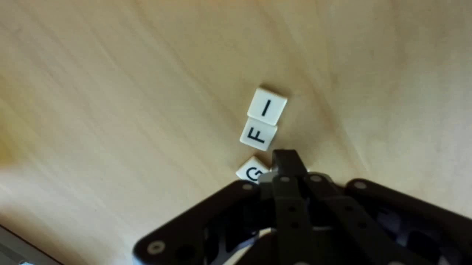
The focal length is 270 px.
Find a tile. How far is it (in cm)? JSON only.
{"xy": [267, 104], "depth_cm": 15.5}
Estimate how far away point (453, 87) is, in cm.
14.0
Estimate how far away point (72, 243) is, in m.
0.26
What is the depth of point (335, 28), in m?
0.14
